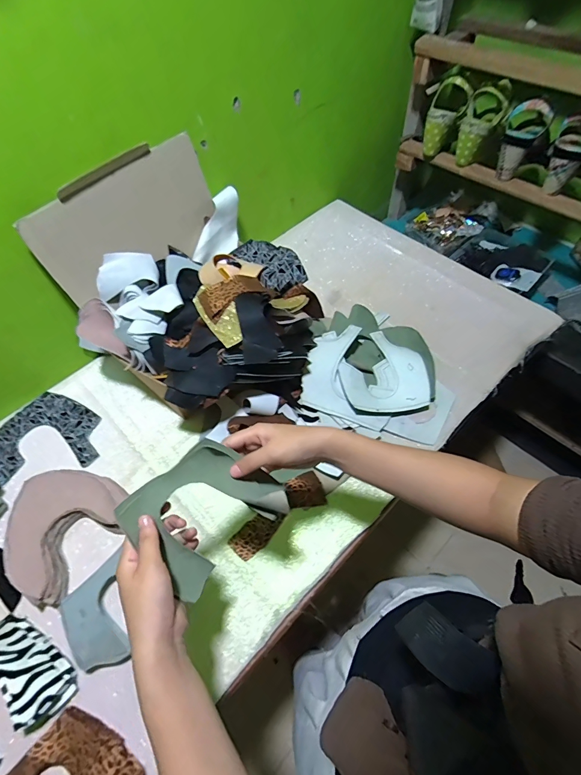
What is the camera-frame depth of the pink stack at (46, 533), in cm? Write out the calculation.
Opposite edges: (111, 479), (17, 593)
Actual size across the line of sight ≈ 22.8 cm
Size in the image = √((111 − 17)² + (593 − 479)²) = 148 px
Focal length ≈ 360 px
Depth = focal length × actual size ÷ size in the image = 360 × 22.8 ÷ 148 = 55.5 cm
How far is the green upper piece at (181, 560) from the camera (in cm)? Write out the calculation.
Opposite edges: (174, 592), (282, 486)
Actual size across the line of sight ≈ 15.6 cm
Size in the image = √((282 − 174)² + (592 − 486)²) = 151 px
Depth = focal length × actual size ÷ size in the image = 360 × 15.6 ÷ 151 = 37.2 cm
